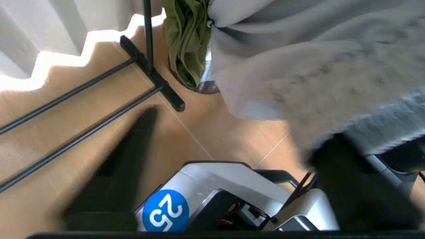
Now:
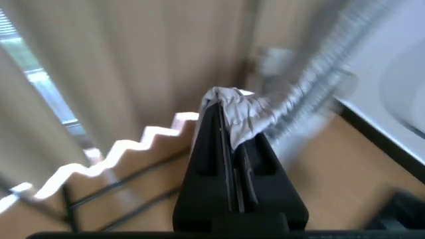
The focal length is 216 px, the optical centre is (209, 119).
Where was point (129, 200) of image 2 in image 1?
[17, 158]
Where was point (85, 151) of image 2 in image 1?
out of view
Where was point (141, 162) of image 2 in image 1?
[28, 103]
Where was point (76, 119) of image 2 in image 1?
out of view
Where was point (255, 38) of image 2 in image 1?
out of view
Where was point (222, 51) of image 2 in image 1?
out of view
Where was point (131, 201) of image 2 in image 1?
[19, 158]
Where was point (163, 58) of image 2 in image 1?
out of view
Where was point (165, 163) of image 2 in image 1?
[67, 101]
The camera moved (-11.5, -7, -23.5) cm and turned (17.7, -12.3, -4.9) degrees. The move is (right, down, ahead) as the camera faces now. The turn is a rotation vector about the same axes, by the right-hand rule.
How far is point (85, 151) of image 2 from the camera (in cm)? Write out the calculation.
Same point in image 1: out of view, so can't triangulate
Depth ≈ 95.1 cm
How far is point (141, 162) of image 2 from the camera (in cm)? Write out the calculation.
Same point in image 1: (28, 103)
Lens distortion: small
Without the rotation = (28, 103) rotated by (-17.7, 12.3, 4.9) degrees = (93, 157)
Shift in x = 93 - 141 = -48 px
Pixels from centre = 93 - 209 = -116 px
Depth = (focal length * move right - pixels from centre * move ahead) / shift = (216 * (-11.5) - (-116) * (-23.5)) / (-48) = (-2484 - 2726) / (-48) = -5210 / (-48) = 108.5 cm
